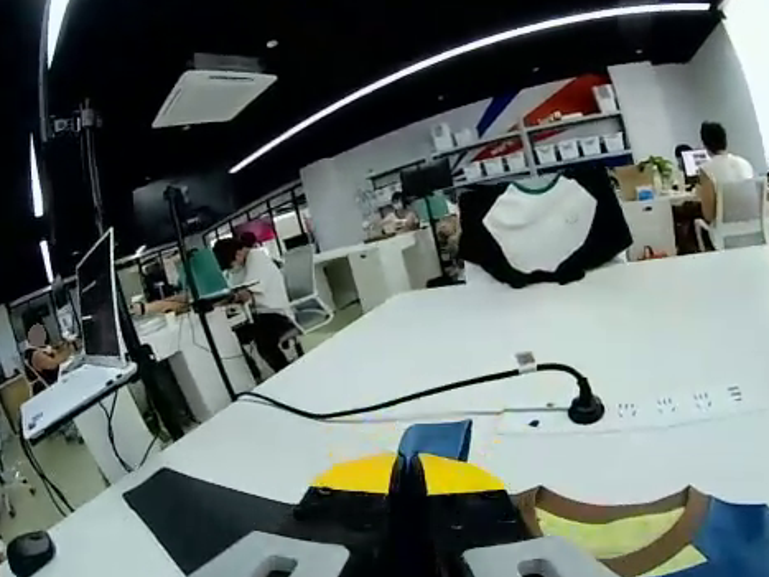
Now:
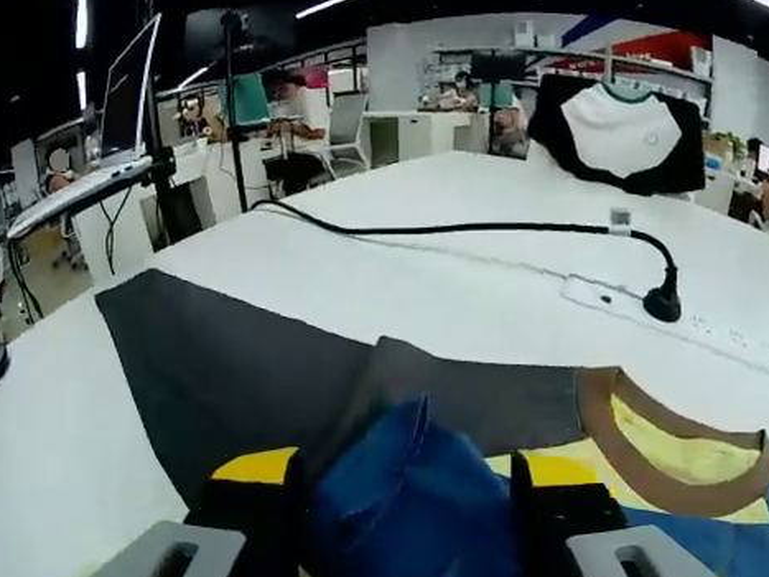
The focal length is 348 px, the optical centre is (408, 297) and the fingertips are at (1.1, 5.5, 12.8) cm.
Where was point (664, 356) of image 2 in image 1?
[593, 455]
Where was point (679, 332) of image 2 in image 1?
[605, 427]
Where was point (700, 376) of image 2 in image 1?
[625, 461]
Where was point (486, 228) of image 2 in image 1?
[425, 395]
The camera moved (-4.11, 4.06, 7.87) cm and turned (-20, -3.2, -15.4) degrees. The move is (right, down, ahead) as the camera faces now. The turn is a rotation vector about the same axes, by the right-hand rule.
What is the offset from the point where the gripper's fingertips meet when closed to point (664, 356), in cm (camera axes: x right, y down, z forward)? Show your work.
Match in image 1: (593, 455)
Lens distortion: too large to triangulate
Estimated depth ≈ 19.0 cm
Right of the camera ≈ 17.8 cm
Down from the camera ≈ 4.1 cm
From the fingertips = (right, down, depth) − fingertips = (17.8, 4.1, 19.0) − (1.1, 5.5, 12.8) = (16.7, -1.4, 6.2) cm
Between the fingers? no
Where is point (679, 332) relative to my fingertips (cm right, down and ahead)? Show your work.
Match in image 1: (605, 427)
Lens distortion: too large to triangulate
Estimated depth ≈ 21.0 cm
Right of the camera ≈ 21.2 cm
Down from the camera ≈ 2.7 cm
From the fingertips = (right, down, depth) − fingertips = (21.2, 2.7, 21.0) − (1.1, 5.5, 12.8) = (20.1, -2.8, 8.2) cm
Between the fingers? no
